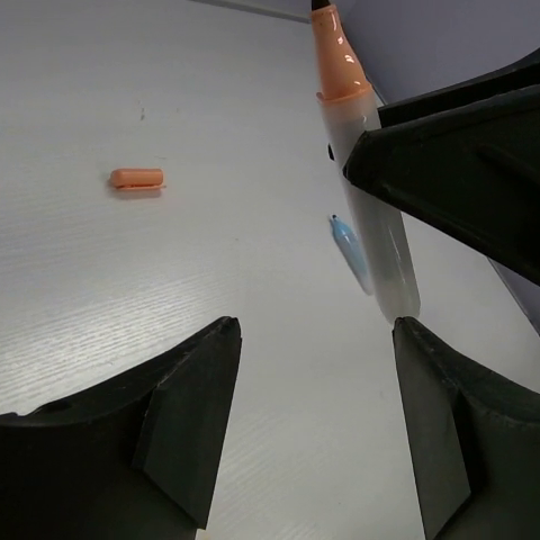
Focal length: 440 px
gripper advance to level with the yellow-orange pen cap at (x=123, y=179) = 22 cm.
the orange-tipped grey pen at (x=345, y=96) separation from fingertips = 7 cm.
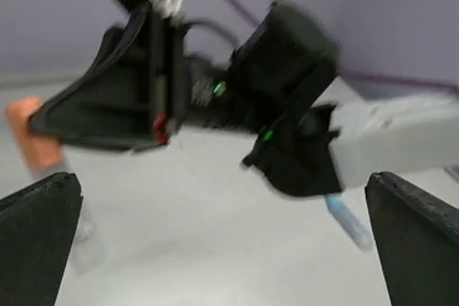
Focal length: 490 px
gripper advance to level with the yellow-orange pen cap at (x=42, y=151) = 10 cm.
